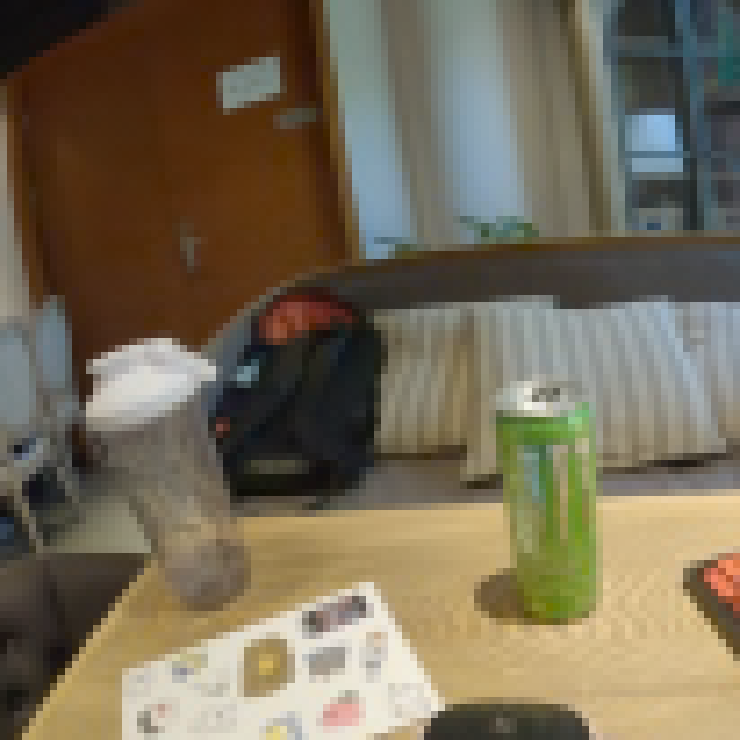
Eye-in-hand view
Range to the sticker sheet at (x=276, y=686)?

380 mm

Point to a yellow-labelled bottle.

No yellow-labelled bottle visible

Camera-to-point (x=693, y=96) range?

2062 mm

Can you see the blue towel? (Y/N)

N

